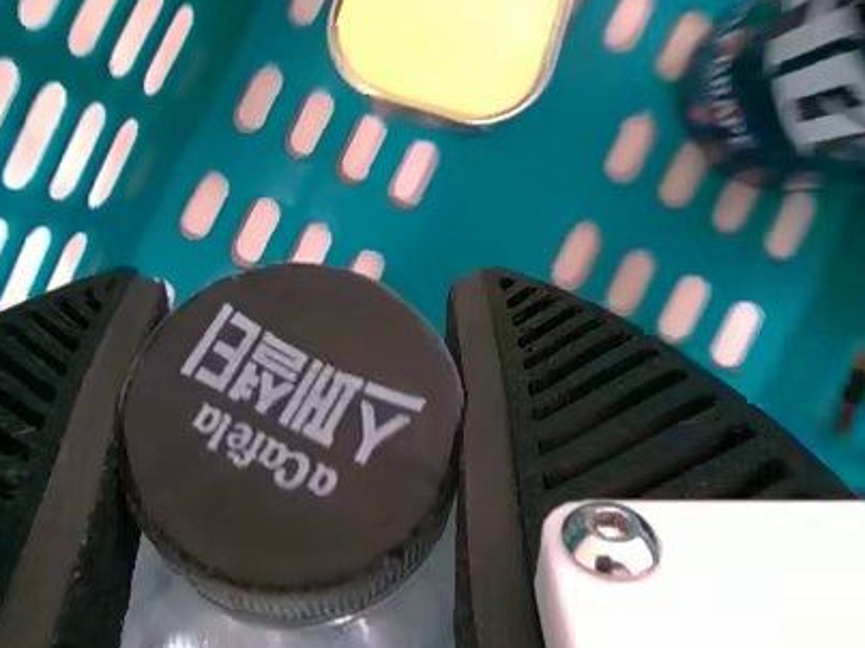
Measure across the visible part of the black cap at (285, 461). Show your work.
Actual span: about 4.0 cm
Endpoints: (268, 618), (307, 267)
Apparent span = sqrt((307 - 268)^2 + (618 - 267)^2) = 353 px
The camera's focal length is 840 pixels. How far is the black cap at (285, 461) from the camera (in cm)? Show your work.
Depth = focal length * actual span / apparent span = 840 * 4.0 / 353 = 9.5 cm
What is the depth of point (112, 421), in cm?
9.3
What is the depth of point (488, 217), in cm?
25.5
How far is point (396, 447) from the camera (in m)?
0.09
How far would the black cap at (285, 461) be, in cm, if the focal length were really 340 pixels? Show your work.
Depth = focal length * actual span / apparent span = 340 * 4.0 / 353 = 3.9 cm
